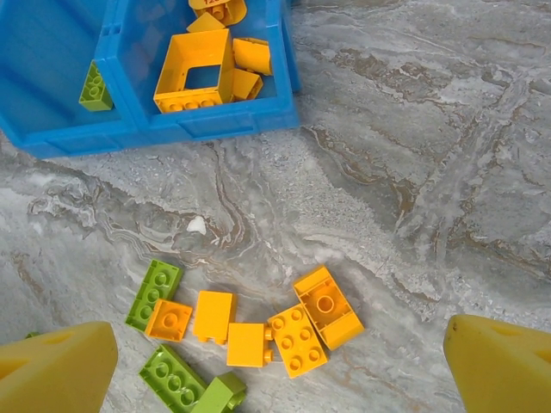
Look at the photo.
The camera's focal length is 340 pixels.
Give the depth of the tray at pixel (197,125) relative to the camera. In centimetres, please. 32.0 cm
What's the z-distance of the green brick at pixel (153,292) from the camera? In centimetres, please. 31.6 cm
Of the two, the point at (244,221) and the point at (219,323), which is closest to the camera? the point at (219,323)
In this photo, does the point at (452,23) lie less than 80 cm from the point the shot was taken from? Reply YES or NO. YES
